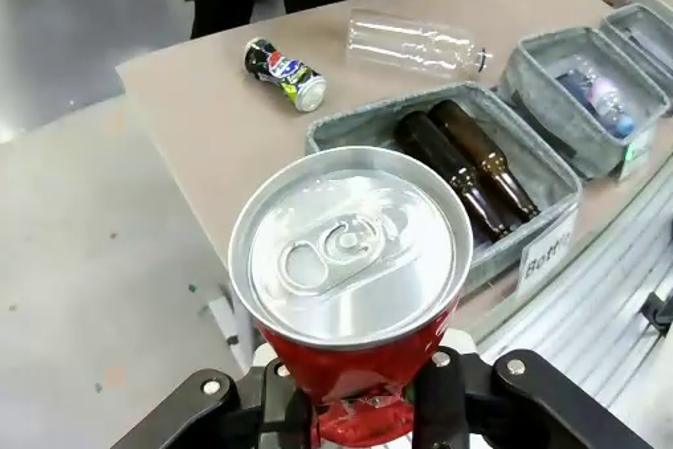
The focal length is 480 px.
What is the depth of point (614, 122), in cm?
65.0
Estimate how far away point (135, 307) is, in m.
1.366
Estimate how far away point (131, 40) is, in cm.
221.9
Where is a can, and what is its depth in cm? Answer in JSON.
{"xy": [302, 84], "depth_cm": 63.4}
